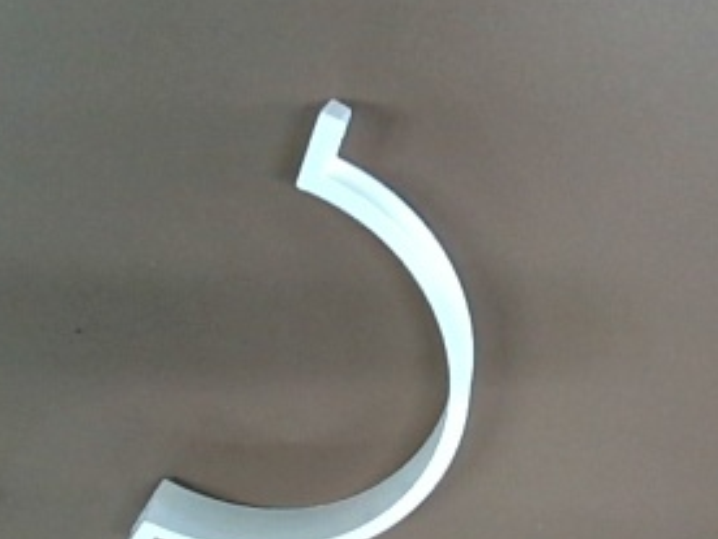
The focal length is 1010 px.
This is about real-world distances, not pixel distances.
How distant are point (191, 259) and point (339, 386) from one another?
0.234ft

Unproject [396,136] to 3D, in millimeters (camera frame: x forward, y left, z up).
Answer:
(348, -14, 44)

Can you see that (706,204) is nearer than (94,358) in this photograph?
Yes

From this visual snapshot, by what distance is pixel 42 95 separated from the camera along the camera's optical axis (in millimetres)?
361

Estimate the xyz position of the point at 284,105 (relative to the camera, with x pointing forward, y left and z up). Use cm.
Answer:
(35.0, 2.3, 5.4)

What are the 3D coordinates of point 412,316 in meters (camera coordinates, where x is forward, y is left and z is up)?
(0.370, -0.020, -0.018)

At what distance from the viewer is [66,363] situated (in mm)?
397

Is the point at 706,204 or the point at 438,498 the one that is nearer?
the point at 706,204

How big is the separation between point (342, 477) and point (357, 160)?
128mm

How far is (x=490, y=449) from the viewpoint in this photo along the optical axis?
38.5 cm

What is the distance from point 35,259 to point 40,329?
0.092 ft

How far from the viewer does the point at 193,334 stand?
385mm

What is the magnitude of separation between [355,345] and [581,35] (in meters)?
0.136

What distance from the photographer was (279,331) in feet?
1.246

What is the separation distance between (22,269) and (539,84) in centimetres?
19.8

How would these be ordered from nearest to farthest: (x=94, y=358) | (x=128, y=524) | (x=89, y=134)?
(x=89, y=134) < (x=94, y=358) < (x=128, y=524)

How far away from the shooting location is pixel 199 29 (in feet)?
1.133

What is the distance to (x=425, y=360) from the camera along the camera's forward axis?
0.375 m

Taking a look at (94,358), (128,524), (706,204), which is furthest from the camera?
(128,524)

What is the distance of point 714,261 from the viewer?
346mm

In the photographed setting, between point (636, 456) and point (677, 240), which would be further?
point (636, 456)

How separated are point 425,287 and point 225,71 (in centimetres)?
9.7

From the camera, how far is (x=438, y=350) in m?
0.373
